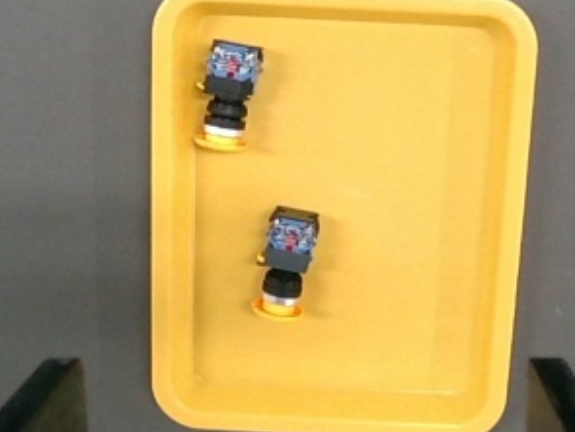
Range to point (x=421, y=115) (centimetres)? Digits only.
54.3

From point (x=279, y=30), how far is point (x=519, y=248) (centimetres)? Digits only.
24.3

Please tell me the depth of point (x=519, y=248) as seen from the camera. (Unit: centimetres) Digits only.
56.8

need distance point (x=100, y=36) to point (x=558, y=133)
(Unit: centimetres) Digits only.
34.4

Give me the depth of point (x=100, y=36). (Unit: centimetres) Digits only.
55.1

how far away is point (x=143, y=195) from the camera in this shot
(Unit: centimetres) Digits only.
58.4

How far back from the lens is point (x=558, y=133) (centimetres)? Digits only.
54.0

